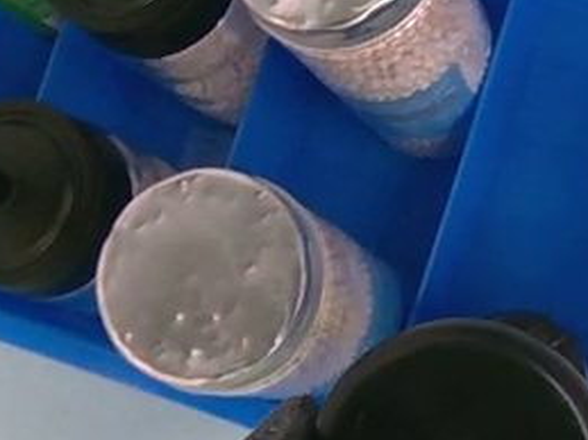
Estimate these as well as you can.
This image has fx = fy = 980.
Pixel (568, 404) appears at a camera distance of 11.9 cm.
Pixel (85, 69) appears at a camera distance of 41.3 cm.
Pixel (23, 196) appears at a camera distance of 32.5 cm.
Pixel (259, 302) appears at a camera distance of 25.1 cm.
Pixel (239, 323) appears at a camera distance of 25.2 cm.
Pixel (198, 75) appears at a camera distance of 36.7 cm.
